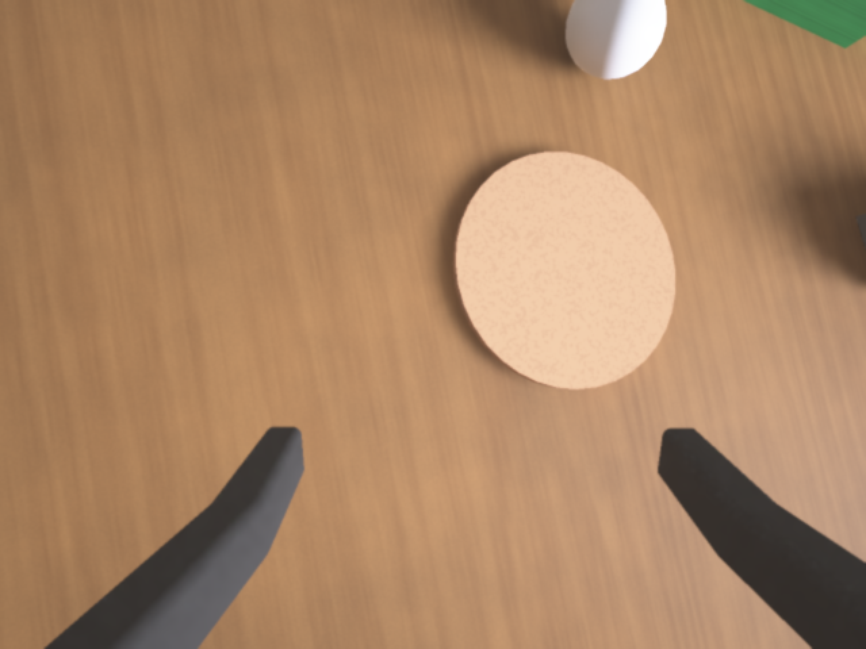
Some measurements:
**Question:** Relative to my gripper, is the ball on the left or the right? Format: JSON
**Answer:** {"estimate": "right"}

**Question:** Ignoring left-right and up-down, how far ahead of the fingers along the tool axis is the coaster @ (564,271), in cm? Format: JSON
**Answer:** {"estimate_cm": 12}

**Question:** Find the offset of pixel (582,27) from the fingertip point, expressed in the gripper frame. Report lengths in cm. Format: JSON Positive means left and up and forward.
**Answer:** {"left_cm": -5, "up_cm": 11, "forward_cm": 14}

